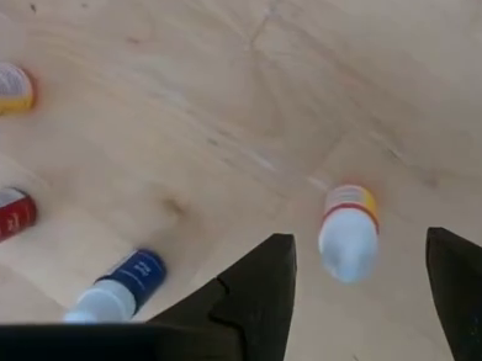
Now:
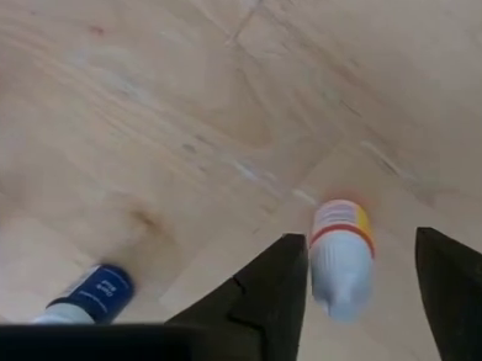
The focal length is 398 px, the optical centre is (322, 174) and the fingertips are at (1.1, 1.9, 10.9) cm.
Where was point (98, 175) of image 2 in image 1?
[135, 169]
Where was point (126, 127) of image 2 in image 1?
[159, 125]
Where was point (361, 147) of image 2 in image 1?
[369, 137]
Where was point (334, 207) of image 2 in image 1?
[343, 190]
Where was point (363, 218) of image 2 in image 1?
[369, 199]
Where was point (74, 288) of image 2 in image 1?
[115, 268]
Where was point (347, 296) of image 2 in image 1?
[354, 264]
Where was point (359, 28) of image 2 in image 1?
[362, 31]
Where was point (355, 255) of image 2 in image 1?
[361, 230]
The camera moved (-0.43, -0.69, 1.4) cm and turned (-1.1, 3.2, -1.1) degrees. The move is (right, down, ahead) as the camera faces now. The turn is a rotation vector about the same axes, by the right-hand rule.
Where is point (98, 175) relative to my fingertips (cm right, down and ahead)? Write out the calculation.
Match in image 1: (135, 169)
Lens distortion: small
Without the rotation = (135, 169) rotated by (1.1, -3.2, 1.1) degrees = (107, 157)
Parallax in y = 157 - 175 = -18 px
Pixels from centre = 157 - 174 = -17 px
Depth = (focal length * move down - pixels from centre * move ahead) / parallax = (398 * (-0.69) - (-17) * 1.4) / (-18) = (-274.62 - (-23.8)) / (-18) = -250.82 / (-18) = 13.9 cm
Right of the camera = (x - centre x) * depth / focal length = (98 - 322) * 13.9 / 398 = -7.8 cm
Down from the camera = (y - centre y) * depth / focal length = (175 - 174) * 13.9 / 398 = 0.0 cm
Offset = (right, down, depth) - fingertips = (-7.8, 0.0, 13.9) - (1.1, 1.9, 10.9) = (-8.9, -1.9, 3.0) cm
Between the fingers? no
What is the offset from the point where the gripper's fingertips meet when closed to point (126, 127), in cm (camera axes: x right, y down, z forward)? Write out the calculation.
Match in image 1: (159, 125)
Lens distortion: small
Without the rotation = (159, 125) rotated by (1.1, -3.2, 1.1) degrees = (133, 112)
Parallax in y = 112 - 127 = -15 px
Pixels from centre = 112 - 174 = -62 px
Depth = (focal length * move down - pixels from centre * move ahead) / parallax = (398 * (-0.69) - (-62) * 1.4) / (-15) = (-274.62 - (-86.8)) / (-15) = -187.82 / (-15) = 12.5 cm
Right of the camera = (x - centre x) * depth / focal length = (126 - 322) * 12.5 / 398 = -6.2 cm
Down from the camera = (y - centre y) * depth / focal length = (127 - 174) * 12.5 / 398 = -1.5 cm
Offset = (right, down, depth) - fingertips = (-6.2, -1.5, 12.5) - (1.1, 1.9, 10.9) = (-7.3, -3.4, 1.6) cm
Between the fingers? no
